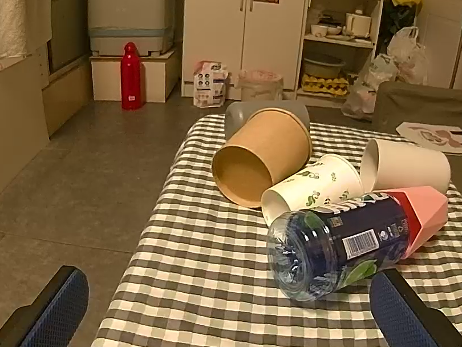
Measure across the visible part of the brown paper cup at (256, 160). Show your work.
True size ≈ 11.6 cm
Opposite edges: (223, 194), (298, 119)
Size in the image = sqrt((298 - 223)^2 + (194 - 119)^2) = 106 px
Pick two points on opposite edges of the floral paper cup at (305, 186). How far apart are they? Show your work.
True size ≈ 9.6 cm
Opposite edges: (261, 200), (358, 171)
Size in the image = sqrt((358 - 261)^2 + (200 - 171)^2) = 101 px
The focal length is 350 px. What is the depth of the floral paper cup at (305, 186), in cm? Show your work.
Depth = focal length * true size / size in the image = 350 * 9.6 / 101 = 33.3 cm
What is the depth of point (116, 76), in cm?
192.3
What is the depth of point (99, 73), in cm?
192.0
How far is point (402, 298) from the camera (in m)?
0.085
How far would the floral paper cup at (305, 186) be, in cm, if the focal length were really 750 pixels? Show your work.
Depth = focal length * true size / size in the image = 750 * 9.6 / 101 = 71.3 cm
